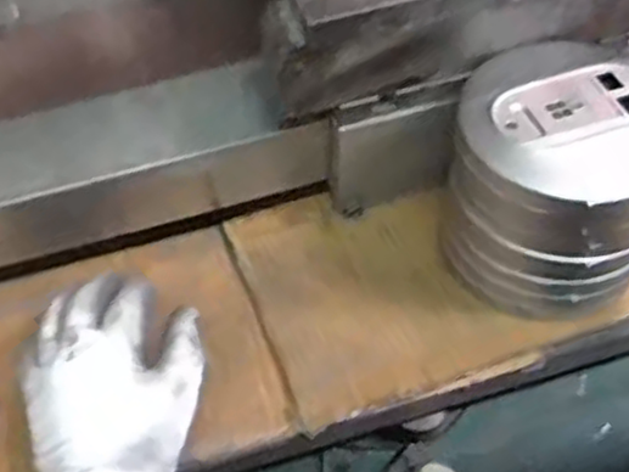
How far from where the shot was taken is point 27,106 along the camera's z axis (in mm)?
580

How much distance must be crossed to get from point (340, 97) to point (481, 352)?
0.185 meters

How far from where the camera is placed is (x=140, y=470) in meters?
0.440

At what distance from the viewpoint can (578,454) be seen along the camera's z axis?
48.67 inches

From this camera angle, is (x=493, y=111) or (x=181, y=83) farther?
(x=181, y=83)

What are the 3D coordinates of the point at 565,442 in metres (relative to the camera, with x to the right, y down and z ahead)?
(0.372, 0.307, 1.239)

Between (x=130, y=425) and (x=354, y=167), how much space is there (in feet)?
0.852

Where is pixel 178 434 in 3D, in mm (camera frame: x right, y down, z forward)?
(-75, 110, 462)

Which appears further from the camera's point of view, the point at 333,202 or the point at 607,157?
the point at 333,202

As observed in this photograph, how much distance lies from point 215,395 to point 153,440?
3.94 inches

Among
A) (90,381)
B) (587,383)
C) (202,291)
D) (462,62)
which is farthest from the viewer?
(587,383)

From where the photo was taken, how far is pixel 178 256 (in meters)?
0.615

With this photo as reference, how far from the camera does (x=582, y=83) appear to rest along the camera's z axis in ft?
1.658

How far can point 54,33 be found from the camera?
59.7 cm

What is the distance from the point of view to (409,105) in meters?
0.547

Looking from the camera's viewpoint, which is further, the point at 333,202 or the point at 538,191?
the point at 333,202

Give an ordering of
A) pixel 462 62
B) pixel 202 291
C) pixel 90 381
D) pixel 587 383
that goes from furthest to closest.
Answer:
pixel 587 383 > pixel 202 291 > pixel 462 62 > pixel 90 381

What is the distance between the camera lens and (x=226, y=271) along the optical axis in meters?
0.599

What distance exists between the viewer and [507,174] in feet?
1.545

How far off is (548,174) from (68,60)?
0.339 metres

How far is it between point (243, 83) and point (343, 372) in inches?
7.98

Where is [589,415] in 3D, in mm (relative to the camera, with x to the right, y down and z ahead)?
(416, 272, 1263)

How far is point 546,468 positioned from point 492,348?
75.9 centimetres
